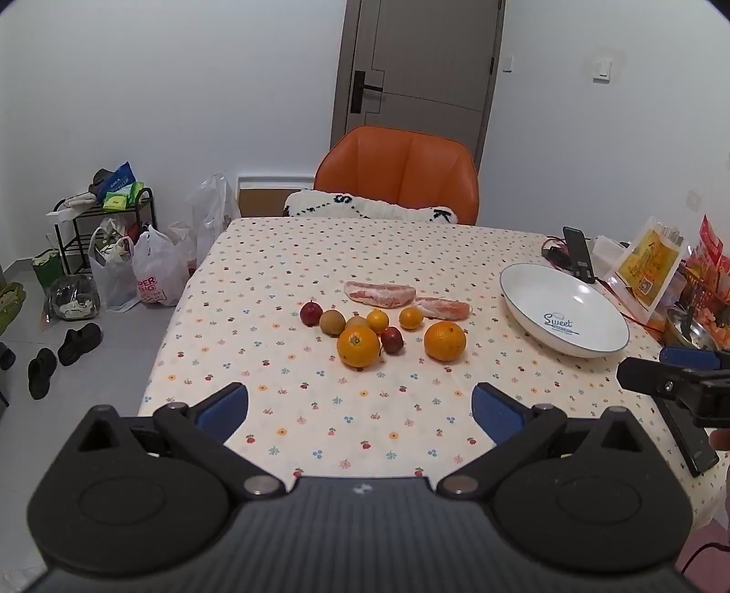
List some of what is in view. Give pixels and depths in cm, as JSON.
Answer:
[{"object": "orange chair", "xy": [402, 174], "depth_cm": 95.5}, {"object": "rack", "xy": [77, 227], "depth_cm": 147.5}]

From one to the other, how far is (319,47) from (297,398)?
1.74m

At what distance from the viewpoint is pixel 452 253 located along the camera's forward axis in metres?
0.56

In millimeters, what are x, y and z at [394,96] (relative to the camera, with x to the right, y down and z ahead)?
(168, -1100, 1540)

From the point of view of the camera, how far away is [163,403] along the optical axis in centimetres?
24.7

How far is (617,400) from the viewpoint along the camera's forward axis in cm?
29.9

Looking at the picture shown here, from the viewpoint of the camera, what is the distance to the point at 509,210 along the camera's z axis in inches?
62.48

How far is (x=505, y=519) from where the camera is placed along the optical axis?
0.154 feet

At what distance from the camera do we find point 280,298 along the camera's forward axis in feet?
1.31

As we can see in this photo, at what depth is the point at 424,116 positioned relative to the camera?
5.341 feet

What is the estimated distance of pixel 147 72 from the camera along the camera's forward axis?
118.6 centimetres

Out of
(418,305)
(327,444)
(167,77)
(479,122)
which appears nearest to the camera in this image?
(327,444)

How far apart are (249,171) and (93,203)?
0.91 m

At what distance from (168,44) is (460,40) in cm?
155.8

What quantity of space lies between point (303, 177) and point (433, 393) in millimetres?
1655

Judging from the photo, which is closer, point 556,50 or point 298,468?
point 298,468

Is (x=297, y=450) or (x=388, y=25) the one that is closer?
(x=297, y=450)

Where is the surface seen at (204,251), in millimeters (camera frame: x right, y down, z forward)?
(-778, -266, 1531)
